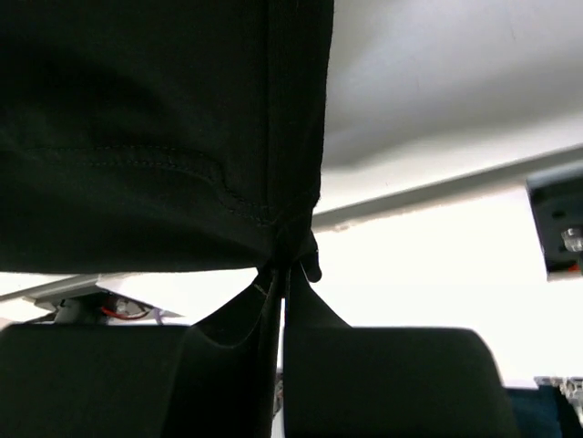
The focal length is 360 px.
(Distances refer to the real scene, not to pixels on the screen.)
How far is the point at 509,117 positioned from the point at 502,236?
9.2 centimetres

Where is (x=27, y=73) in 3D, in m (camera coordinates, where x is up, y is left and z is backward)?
(0.069, 0.131, -0.170)

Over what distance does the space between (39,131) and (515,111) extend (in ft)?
0.793

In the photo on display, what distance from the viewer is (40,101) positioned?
0.600ft

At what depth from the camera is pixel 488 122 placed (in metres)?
0.155

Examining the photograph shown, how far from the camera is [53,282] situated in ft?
1.441

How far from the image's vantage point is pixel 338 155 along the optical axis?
0.185 meters

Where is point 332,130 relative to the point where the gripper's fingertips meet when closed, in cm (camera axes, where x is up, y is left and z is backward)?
(6.0, -2.1, -2.2)

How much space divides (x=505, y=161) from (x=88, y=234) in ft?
0.867

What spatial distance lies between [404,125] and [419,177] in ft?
0.131

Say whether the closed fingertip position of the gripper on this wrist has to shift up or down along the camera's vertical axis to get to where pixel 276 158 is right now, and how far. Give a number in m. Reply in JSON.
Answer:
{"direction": "up", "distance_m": 0.048}

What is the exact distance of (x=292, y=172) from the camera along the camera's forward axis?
181 mm

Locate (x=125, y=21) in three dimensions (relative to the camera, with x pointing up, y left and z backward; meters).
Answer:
(0.078, 0.070, -0.142)

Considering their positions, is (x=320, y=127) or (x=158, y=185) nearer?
(x=320, y=127)

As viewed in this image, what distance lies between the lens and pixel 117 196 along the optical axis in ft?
0.731

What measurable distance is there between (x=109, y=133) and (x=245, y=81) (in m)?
0.088

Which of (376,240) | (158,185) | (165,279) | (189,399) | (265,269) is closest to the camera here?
(189,399)

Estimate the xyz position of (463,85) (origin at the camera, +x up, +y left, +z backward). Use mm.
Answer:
(52, -65, -142)

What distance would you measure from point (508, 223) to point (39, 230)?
0.306 metres

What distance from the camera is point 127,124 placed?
0.188 metres

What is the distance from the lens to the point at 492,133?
0.161m

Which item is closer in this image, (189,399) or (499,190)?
(189,399)

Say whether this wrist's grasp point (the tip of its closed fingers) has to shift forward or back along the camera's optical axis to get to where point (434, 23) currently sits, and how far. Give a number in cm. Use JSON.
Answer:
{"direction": "back", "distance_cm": 2.7}

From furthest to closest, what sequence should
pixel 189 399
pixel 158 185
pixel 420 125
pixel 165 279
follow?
pixel 165 279 > pixel 158 185 > pixel 420 125 > pixel 189 399

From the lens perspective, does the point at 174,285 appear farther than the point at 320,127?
Yes

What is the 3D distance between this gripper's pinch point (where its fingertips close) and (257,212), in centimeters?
6.0

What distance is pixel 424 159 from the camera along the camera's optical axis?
180 mm
